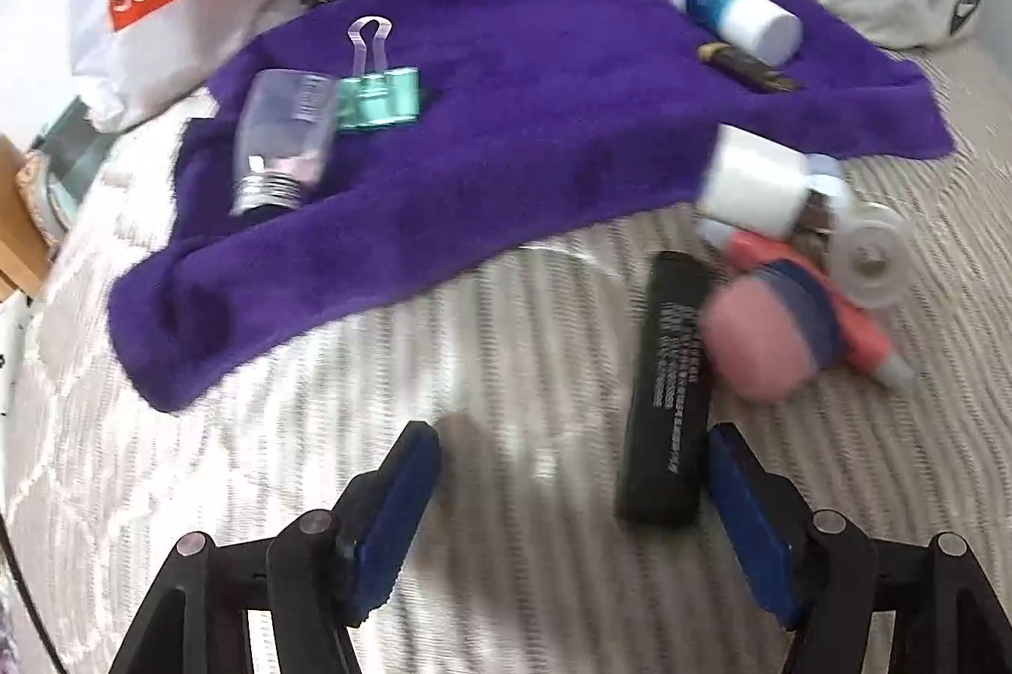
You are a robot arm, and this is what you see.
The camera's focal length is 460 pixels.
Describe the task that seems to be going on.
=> The gripper seems to be reaching with open jaws to pick up the black rectangular object.
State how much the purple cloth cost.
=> The photo doesn't show what the purple cloth cost, so I can't tell.
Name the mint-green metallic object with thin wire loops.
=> A binder clip
Which lies at the greater depth: the purple towel at pixel (x=517, y=119) or the striped bedcover at pixel (x=502, y=360)?
=> purple towel
